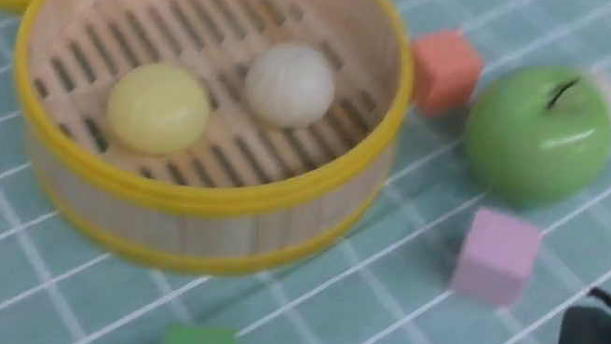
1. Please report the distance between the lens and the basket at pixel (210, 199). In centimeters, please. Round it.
Around 39cm
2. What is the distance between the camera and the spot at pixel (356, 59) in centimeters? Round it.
Around 51cm
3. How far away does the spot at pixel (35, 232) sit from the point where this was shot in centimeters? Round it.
Around 44cm
